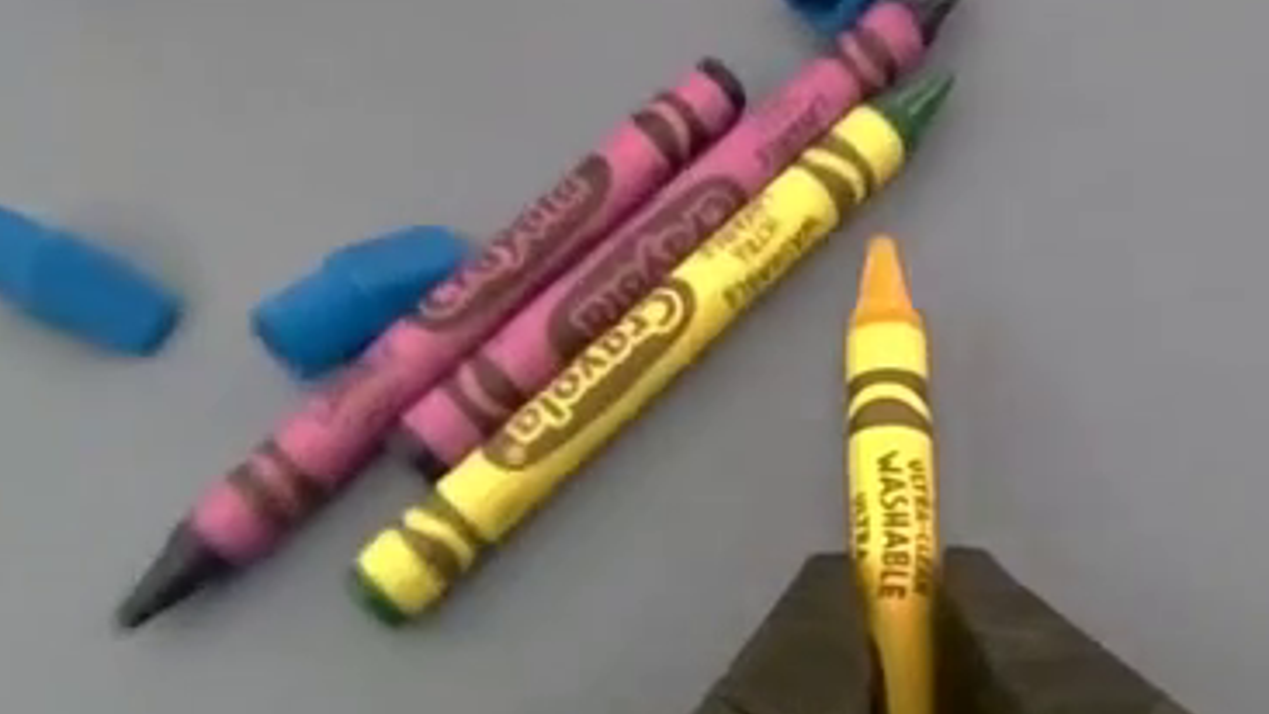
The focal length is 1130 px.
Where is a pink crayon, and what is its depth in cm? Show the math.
Location: (320, 448)
Endpoints: (122, 625), (733, 76)
Span in the image = √((733 − 122)² + (625 − 76)²) = 821 px
True span ≈ 9.2 cm
Distance = focal length × true span ÷ span in the image = 1130 × 9.2 ÷ 821 = 12.7 cm
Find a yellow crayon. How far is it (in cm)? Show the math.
Location: (497, 486)
Endpoints: (366, 606), (941, 74)
Span in the image = √((941 − 366)² + (606 − 74)²) = 783 px
True span ≈ 9.0 cm
Distance = focal length × true span ÷ span in the image = 1130 × 9.0 ÷ 783 = 13.0 cm
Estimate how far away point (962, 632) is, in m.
0.087
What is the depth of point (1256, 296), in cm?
12.9
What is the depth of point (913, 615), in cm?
10.0
